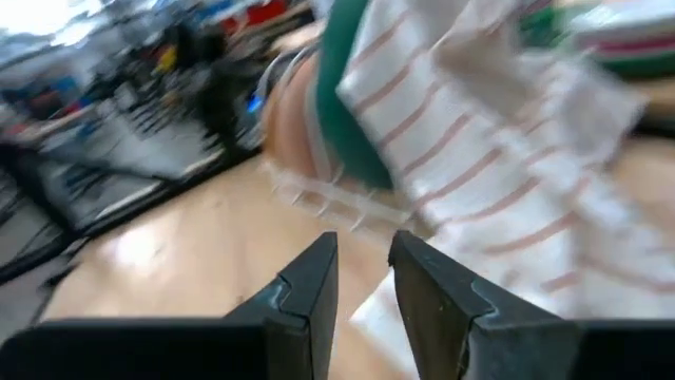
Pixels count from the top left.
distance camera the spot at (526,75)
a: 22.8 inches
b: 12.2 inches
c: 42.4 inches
b: 12.2 inches
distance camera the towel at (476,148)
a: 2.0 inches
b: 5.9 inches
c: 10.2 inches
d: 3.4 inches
c: 10.2 inches
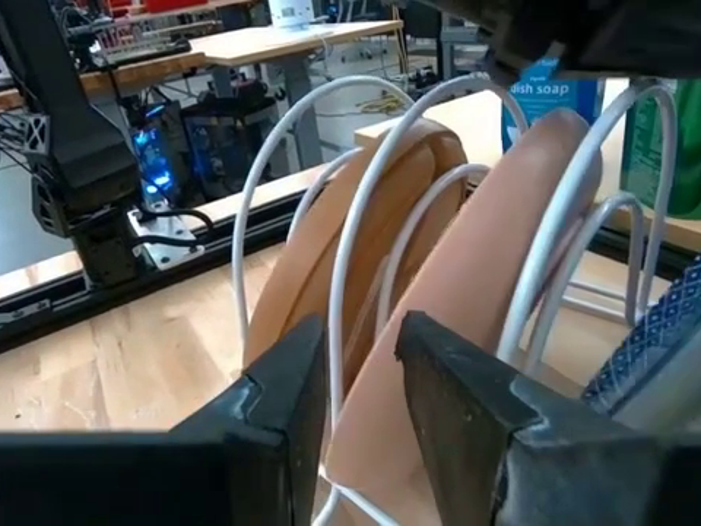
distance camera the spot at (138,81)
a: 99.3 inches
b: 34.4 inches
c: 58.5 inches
c: 58.5 inches
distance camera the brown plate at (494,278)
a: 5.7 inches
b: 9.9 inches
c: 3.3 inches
a: 5.7 inches
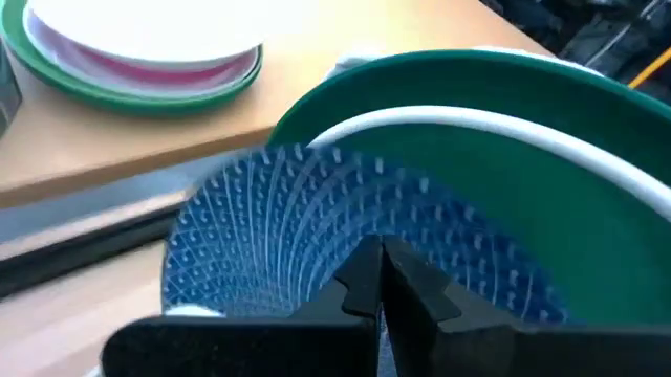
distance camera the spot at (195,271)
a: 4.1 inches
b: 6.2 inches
b: 6.2 inches
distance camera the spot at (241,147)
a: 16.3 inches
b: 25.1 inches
a: 16.3 inches
